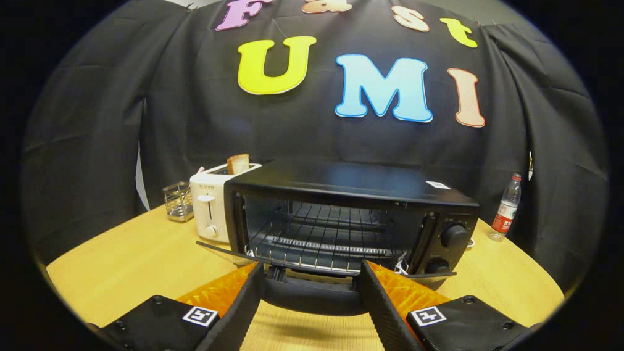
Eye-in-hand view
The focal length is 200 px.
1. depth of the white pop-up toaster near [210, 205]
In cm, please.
Somewhere near 36.1 cm.
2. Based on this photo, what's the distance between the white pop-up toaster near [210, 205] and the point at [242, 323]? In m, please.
It comes to 0.335 m.
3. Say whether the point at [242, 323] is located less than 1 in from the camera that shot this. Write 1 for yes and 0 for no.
0
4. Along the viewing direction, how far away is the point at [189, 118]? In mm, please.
Roughly 702 mm.
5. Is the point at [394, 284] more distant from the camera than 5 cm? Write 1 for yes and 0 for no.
1
